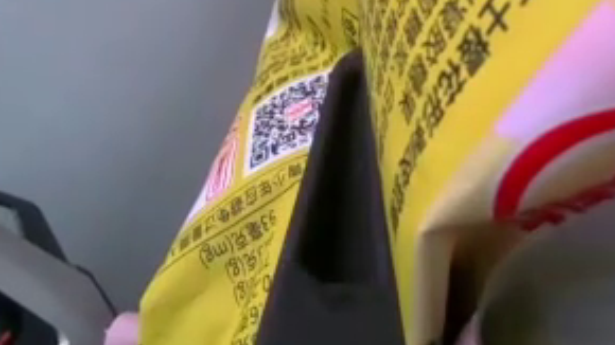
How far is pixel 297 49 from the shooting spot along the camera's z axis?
0.461 ft

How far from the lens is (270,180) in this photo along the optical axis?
12.1 centimetres

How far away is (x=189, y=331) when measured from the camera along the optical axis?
0.123 meters

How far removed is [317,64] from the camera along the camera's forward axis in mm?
132
